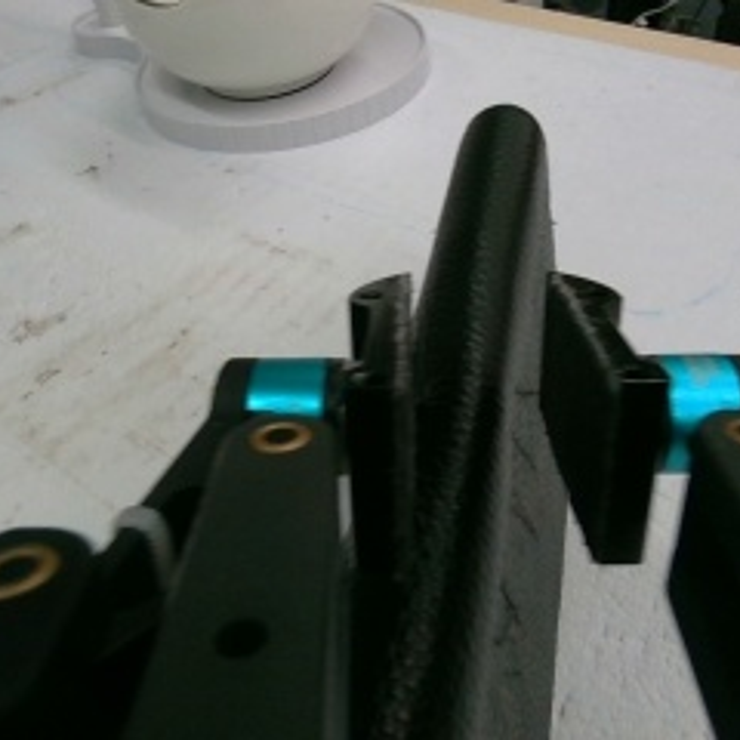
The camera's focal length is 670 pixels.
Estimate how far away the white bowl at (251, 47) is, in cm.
32.2
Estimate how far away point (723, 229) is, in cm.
26.8
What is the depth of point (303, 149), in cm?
33.7
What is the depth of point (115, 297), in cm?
27.1
